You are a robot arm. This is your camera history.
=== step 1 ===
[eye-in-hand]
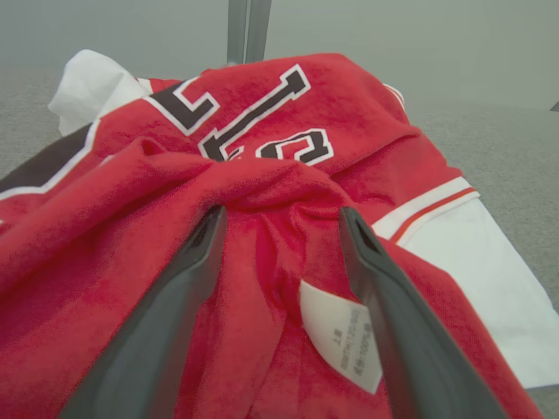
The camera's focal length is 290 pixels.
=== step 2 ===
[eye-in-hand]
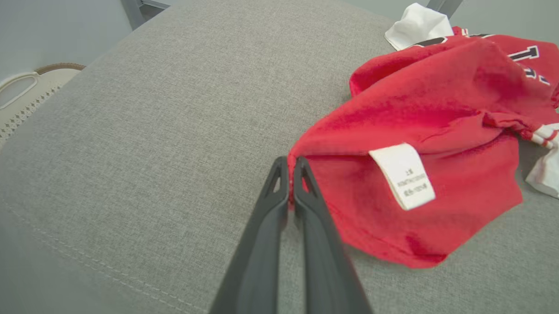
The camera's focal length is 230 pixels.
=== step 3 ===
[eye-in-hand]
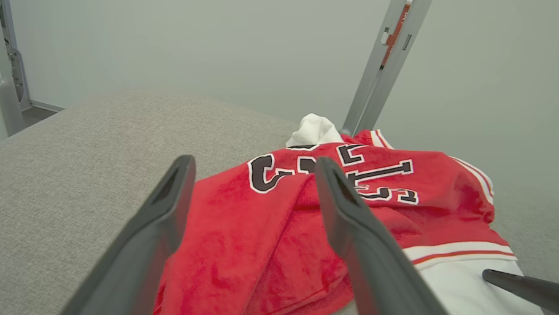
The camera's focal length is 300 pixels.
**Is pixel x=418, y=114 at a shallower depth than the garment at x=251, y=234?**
no

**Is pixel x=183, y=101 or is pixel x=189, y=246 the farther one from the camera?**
pixel x=183, y=101

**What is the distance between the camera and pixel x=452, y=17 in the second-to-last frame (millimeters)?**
approx. 586 millimetres

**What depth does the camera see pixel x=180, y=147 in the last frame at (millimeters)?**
approx. 339 millimetres

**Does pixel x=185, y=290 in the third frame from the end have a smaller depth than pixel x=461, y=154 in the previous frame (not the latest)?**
yes

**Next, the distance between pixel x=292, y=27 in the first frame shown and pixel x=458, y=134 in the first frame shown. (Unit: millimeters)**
approx. 411 millimetres

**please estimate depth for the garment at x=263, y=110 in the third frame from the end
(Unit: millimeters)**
approx. 134 millimetres

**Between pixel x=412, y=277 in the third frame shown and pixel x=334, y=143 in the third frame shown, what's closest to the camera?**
pixel x=412, y=277 in the third frame shown

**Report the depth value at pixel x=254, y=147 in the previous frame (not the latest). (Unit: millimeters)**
approx. 200 millimetres

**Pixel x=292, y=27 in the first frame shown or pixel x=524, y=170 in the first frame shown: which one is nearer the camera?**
pixel x=524, y=170 in the first frame shown

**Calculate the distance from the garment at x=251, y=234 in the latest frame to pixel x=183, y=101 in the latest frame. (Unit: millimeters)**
approx. 329 millimetres

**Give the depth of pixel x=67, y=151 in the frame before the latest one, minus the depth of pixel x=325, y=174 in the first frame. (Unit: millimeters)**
68 millimetres

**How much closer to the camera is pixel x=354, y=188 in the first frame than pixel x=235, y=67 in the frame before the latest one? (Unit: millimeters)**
103 millimetres

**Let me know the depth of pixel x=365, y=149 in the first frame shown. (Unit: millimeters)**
approx. 134 millimetres

